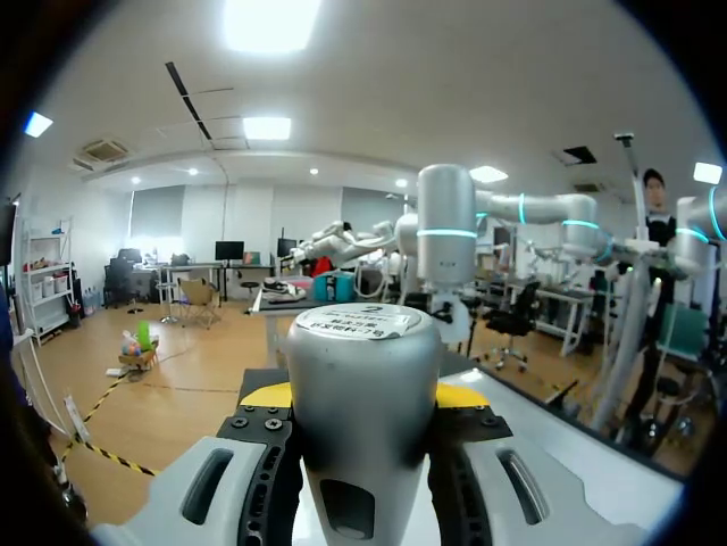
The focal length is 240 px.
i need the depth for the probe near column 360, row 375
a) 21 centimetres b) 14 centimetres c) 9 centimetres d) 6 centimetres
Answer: d
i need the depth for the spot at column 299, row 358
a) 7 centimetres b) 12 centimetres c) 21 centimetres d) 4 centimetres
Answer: a
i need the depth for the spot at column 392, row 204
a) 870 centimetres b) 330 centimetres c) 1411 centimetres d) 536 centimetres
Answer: d
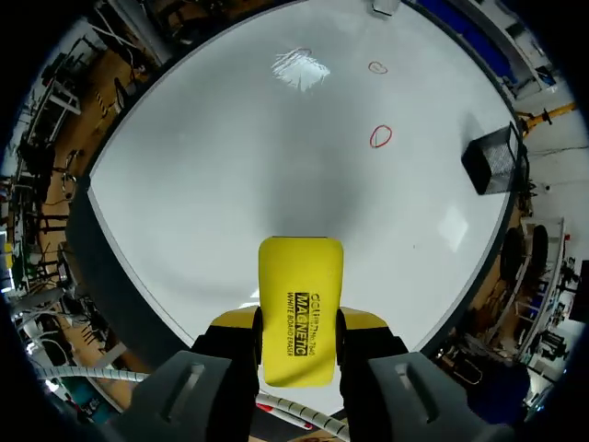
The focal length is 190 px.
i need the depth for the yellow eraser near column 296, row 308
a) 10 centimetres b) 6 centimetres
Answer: a
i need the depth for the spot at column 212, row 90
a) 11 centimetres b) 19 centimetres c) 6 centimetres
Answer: b
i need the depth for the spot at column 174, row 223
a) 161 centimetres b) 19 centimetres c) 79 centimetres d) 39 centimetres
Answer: b
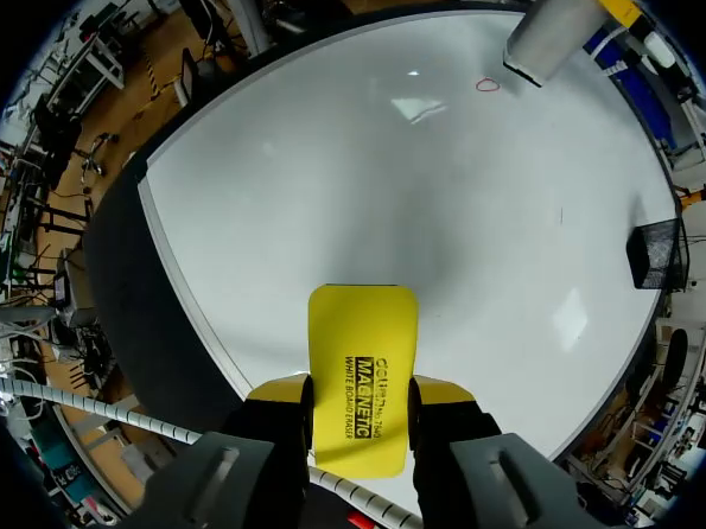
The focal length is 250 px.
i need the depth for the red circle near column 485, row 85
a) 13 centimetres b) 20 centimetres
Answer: b
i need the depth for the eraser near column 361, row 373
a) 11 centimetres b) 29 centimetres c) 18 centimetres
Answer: a
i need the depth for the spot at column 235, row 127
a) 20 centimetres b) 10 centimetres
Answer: a
